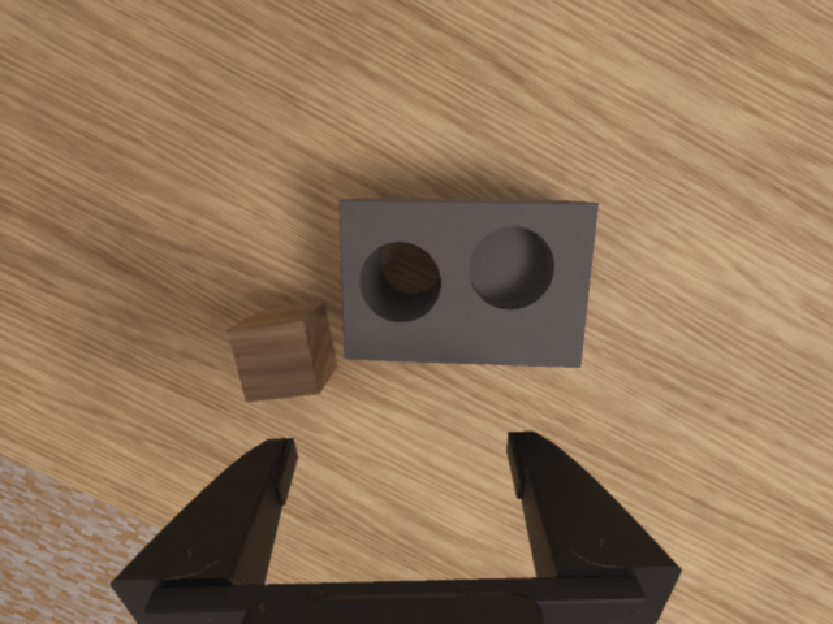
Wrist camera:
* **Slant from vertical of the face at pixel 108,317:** 90°
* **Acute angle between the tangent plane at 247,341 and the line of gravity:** 90°
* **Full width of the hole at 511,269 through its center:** 1.2 in
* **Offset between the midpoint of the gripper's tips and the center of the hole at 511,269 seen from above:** 2.7 in
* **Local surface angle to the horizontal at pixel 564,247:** 0°
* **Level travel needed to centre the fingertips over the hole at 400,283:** 2.0 in
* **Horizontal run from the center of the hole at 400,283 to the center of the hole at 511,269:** 1.6 in
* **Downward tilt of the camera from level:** 75°
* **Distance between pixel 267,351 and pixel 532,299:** 4.5 in
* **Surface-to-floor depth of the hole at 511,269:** 0.5 in
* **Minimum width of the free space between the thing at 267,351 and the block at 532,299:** 0.8 in
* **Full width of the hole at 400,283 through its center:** 1.2 in
